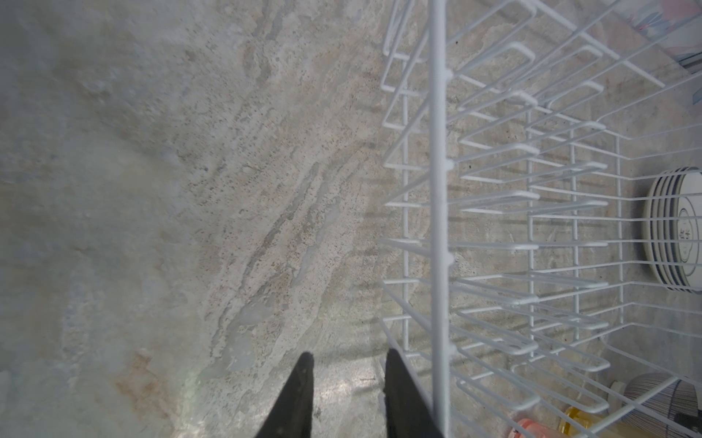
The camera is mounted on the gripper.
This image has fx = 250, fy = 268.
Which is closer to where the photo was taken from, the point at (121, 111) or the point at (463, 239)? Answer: The point at (121, 111).
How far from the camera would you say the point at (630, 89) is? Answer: 38.6 centimeters.
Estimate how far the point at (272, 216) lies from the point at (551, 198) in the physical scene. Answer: 32.3 centimeters.
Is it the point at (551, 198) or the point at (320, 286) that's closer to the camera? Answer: The point at (320, 286).
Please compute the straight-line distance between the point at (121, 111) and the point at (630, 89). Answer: 63.9 centimeters.
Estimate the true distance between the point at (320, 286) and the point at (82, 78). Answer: 16.9 centimeters.
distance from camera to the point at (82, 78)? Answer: 12.6 centimeters.
